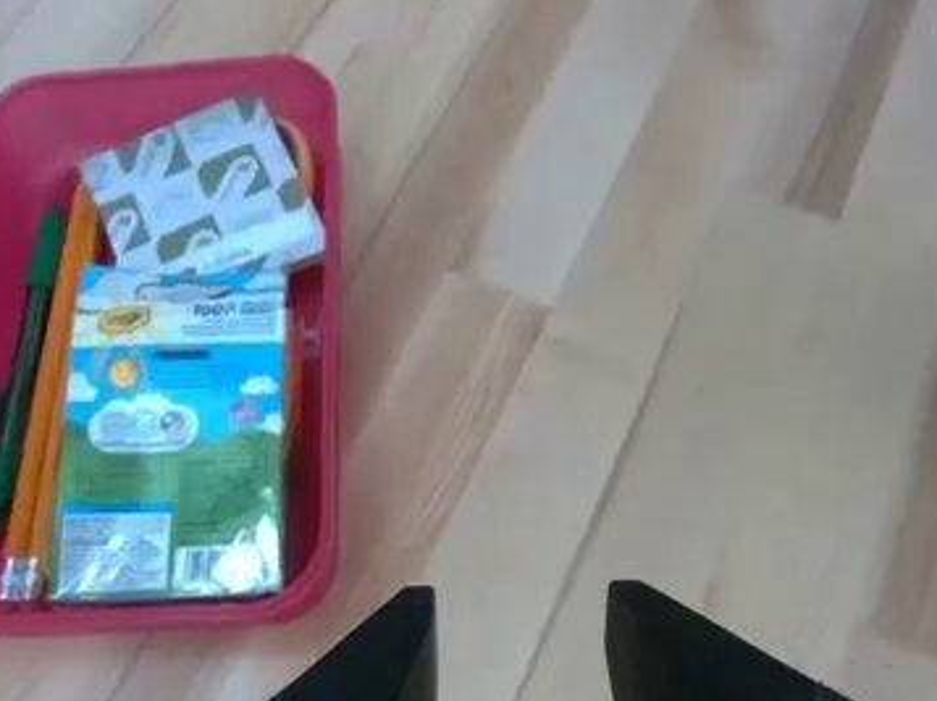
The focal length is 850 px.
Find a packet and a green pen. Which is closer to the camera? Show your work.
Packet: pixel (171, 479), depth ≈ 26.5 cm
Green pen: pixel (14, 400), depth ≈ 30.6 cm
Comparison: 26.5 < 30.6
Closer to the camera: packet
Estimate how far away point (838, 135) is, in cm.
34.3
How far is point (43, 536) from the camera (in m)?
0.286
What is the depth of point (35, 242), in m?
0.332
